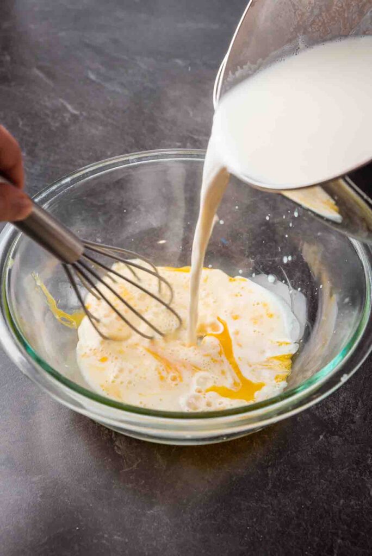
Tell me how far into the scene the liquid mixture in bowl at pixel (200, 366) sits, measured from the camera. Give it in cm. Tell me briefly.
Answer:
It's about 71 centimeters away.
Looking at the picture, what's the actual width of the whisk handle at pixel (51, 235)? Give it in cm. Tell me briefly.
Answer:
roughly 2 centimeters
